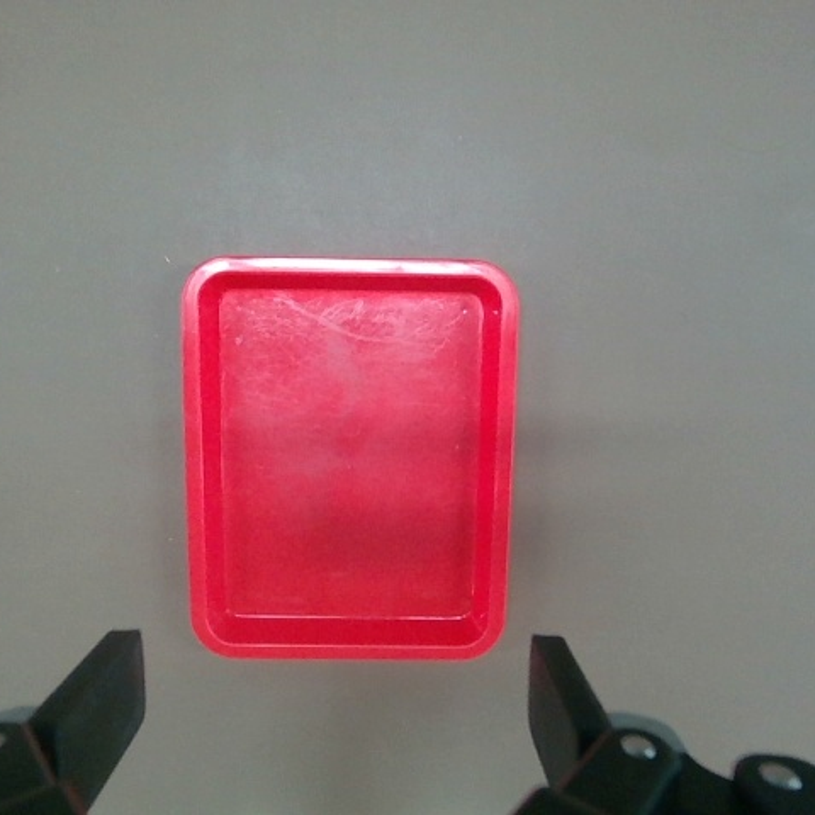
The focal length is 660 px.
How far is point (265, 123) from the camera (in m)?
0.52
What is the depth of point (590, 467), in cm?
56.3
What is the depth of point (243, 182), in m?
0.53
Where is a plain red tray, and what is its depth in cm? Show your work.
Pixel: (350, 382)
Edges: (349, 260), (349, 656)
Span in pixels = 656 - 260 = 396 px
Physical span: about 32.8 cm
Distance from the camera = focal length * physical span / span in pixels = 660 * 32.8 / 396 = 54.7 cm
